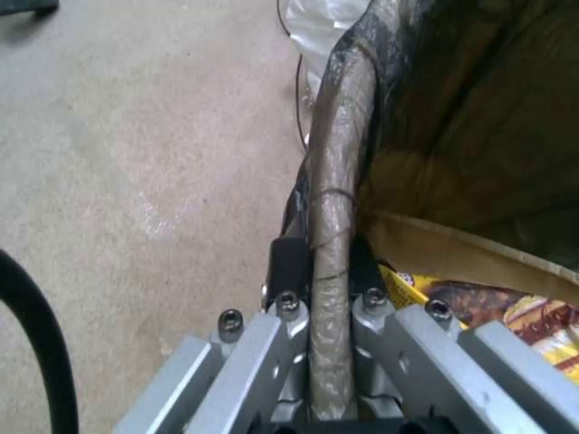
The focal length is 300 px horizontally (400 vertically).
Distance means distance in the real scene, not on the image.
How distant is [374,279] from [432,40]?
0.11m

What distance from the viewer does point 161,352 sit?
477mm

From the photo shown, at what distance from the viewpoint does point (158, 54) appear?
900 millimetres

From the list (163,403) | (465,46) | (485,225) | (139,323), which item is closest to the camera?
(163,403)

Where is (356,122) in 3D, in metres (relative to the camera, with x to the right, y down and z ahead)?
(0.028, -0.030, 0.123)

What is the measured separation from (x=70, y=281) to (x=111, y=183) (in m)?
0.18

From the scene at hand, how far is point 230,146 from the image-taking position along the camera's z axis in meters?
0.70

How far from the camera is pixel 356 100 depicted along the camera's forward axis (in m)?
0.12

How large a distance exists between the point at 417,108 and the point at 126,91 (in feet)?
2.79

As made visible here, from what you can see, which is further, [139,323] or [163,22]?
[163,22]

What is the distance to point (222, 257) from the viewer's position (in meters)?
0.56

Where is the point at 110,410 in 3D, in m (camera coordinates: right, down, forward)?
(-0.268, 0.218, 0.438)

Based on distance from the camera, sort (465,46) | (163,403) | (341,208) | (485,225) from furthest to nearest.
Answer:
(485,225) > (465,46) > (341,208) > (163,403)

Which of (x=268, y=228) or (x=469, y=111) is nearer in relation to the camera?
(x=469, y=111)

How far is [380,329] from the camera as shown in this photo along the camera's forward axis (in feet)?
0.30

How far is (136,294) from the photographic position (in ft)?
1.73

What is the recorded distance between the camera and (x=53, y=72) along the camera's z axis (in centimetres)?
86.3

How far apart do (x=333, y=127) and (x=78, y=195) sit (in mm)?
707

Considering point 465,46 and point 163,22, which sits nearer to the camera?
point 465,46

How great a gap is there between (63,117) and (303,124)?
0.63 metres

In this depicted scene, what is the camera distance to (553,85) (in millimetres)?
165

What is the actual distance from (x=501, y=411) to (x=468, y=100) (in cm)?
16.2

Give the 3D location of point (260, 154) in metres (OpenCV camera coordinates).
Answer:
(-0.063, -0.110, 0.685)
